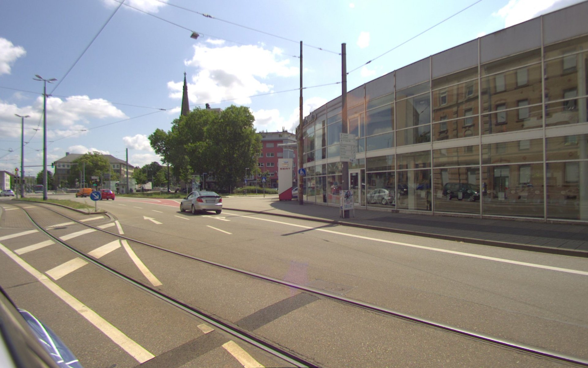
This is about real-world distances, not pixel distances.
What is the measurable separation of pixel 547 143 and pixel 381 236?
769 centimetres

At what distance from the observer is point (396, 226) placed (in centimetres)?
1087

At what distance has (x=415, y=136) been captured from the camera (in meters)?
16.1

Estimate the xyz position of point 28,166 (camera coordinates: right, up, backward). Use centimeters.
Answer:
(-4490, 272, -5260)

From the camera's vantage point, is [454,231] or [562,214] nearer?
[454,231]

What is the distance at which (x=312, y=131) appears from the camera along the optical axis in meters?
26.5

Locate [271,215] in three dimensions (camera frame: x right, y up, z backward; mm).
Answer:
(-1034, -1818, -17803)

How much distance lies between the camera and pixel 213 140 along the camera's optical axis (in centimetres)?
6661

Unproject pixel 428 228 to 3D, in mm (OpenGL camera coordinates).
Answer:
(4754, -1493, -10444)

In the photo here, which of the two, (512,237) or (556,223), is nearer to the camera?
(512,237)

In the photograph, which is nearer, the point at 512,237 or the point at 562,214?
the point at 512,237

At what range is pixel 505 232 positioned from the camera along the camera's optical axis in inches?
354

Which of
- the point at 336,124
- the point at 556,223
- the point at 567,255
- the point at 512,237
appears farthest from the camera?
the point at 336,124

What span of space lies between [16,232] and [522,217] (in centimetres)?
1797

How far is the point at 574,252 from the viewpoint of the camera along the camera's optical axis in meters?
6.55

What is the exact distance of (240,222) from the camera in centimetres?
1376

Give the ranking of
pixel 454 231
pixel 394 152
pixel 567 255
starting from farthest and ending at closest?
pixel 394 152
pixel 454 231
pixel 567 255

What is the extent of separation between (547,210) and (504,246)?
4.58m

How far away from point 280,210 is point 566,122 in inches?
553

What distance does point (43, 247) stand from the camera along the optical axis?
299 inches

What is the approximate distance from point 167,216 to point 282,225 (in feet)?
25.9

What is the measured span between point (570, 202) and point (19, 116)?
6986 cm

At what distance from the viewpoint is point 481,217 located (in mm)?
12174
